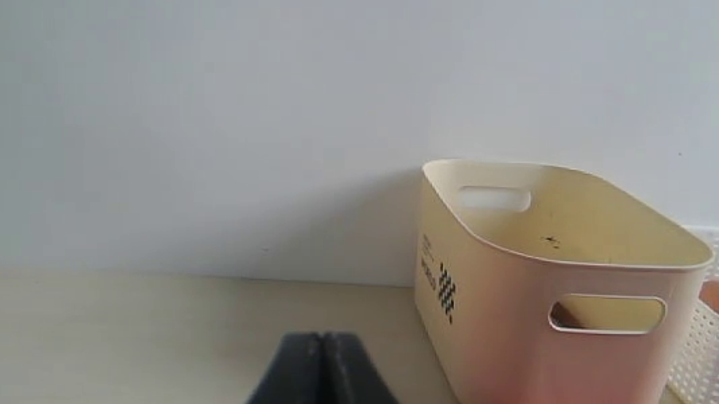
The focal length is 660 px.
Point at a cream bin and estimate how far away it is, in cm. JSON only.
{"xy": [525, 330], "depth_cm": 44.8}
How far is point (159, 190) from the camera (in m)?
0.64
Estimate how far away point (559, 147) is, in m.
0.63
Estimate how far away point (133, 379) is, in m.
0.51
